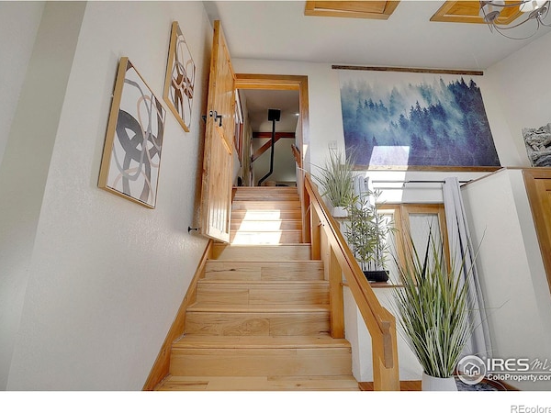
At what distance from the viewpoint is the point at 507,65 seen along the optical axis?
313 cm

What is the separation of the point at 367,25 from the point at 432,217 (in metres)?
2.14

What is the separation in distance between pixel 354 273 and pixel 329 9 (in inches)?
98.8

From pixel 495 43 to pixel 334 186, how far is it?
8.22 ft

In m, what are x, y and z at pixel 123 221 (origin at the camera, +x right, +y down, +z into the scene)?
(-0.68, 0.07, 1.17)

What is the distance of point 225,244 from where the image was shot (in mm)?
2701

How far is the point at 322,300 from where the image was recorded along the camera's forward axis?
2.13 m

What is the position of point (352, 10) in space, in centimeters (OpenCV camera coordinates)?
(74, -189, 254)

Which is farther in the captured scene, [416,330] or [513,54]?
[513,54]

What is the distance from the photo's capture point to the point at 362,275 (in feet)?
4.50

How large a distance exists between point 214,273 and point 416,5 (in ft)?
10.3

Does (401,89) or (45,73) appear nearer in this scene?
(45,73)

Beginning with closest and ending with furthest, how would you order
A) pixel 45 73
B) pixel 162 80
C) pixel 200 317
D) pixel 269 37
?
1. pixel 45 73
2. pixel 162 80
3. pixel 200 317
4. pixel 269 37

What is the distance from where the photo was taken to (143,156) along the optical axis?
4.27ft

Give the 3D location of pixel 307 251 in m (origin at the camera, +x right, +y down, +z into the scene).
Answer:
(0.32, 0.46, 2.68)

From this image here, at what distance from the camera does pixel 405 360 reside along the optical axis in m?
1.67

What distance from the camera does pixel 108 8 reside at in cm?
106

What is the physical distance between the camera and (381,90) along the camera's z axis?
126 inches

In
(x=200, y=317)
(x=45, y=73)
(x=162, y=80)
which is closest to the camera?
(x=45, y=73)

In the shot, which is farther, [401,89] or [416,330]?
[401,89]

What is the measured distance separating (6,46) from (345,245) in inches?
64.7

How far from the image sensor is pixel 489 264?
228cm

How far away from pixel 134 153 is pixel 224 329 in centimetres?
133
